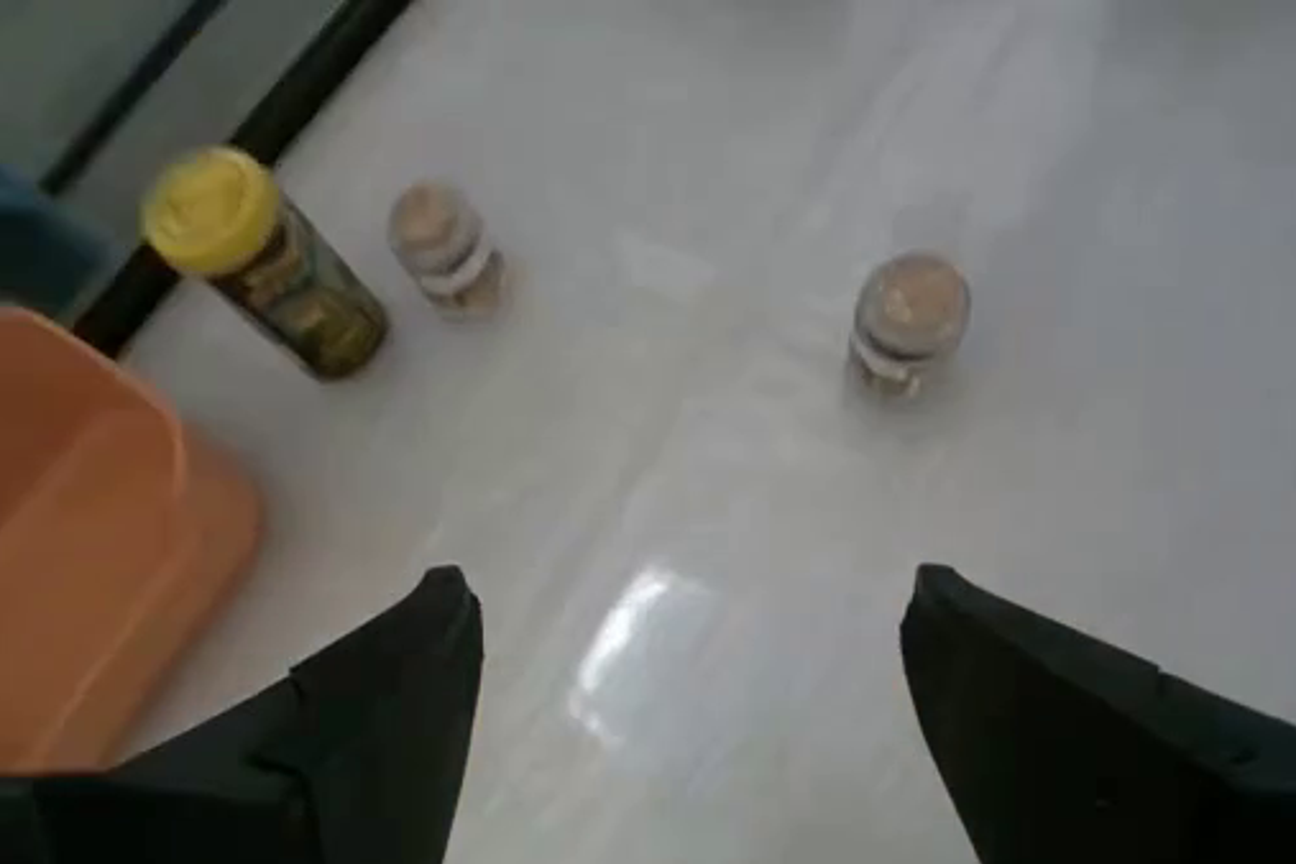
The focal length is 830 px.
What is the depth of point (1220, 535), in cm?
31.2
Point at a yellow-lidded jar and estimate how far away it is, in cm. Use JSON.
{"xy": [228, 231], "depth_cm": 30.1}
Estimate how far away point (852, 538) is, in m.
0.335
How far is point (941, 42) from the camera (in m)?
0.399
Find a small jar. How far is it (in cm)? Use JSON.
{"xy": [443, 246], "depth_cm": 34.8}
